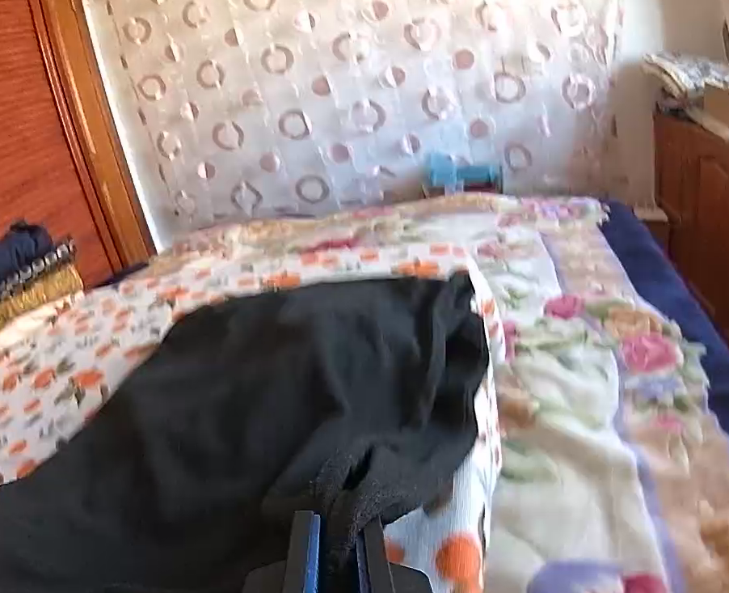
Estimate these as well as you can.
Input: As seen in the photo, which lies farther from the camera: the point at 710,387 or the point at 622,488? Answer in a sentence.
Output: The point at 710,387 is the more distant one.
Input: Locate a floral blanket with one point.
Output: 621,463
